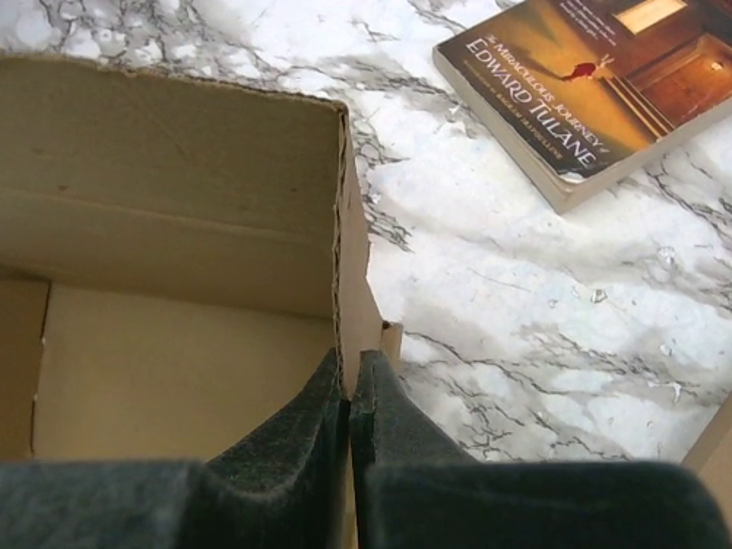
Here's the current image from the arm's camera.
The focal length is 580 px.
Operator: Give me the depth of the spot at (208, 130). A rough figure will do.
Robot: Approx. 12 cm
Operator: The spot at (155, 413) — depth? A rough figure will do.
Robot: Approx. 27 cm
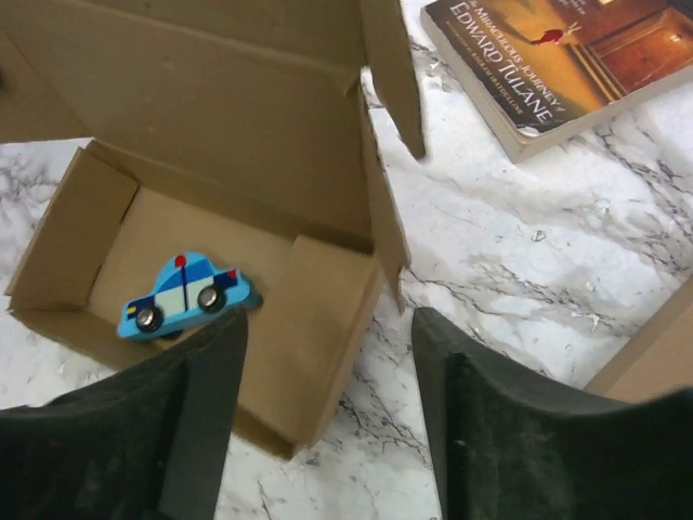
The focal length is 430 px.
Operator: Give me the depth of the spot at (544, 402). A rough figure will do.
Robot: Approx. 7 cm
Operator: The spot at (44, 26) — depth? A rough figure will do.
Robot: Approx. 16 cm
